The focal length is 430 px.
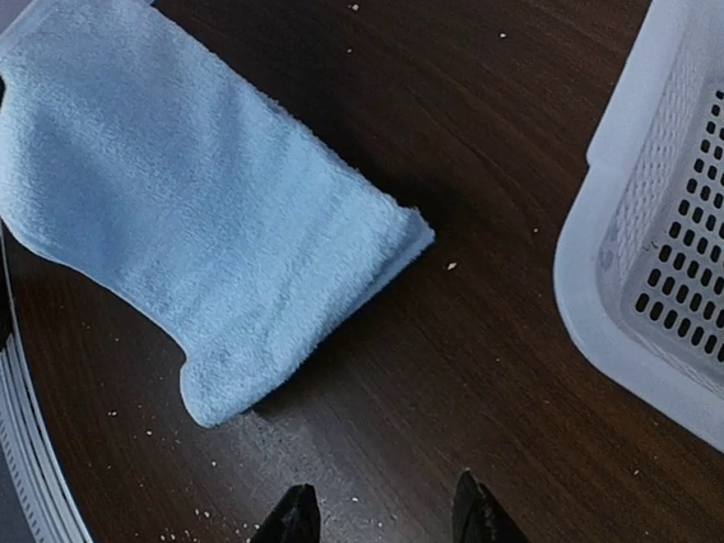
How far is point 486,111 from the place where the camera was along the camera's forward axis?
26.4cm

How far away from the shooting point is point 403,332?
0.250 metres

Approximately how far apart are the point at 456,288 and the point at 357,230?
0.221ft

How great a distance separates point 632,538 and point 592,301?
16.3 centimetres

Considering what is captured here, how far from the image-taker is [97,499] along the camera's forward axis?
12.39 inches

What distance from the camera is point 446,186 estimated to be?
261 mm

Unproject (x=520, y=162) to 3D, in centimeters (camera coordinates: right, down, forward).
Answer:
(9.7, -6.7, 24.7)

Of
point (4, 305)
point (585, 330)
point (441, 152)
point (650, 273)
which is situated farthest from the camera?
point (4, 305)

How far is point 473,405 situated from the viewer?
0.736ft

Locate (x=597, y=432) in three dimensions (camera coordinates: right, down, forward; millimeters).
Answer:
(124, 86, 195)

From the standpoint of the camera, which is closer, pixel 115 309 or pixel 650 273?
pixel 650 273

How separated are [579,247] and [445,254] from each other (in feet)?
0.415

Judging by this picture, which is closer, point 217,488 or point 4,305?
point 217,488

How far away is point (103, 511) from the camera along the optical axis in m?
0.309

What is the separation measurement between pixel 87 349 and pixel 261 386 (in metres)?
0.232

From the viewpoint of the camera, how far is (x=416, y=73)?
0.955 feet

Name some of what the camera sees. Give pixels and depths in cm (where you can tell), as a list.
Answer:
- blue towel (184, 214): 24.5 cm
- basket (629, 264)

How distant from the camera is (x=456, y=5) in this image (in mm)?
295
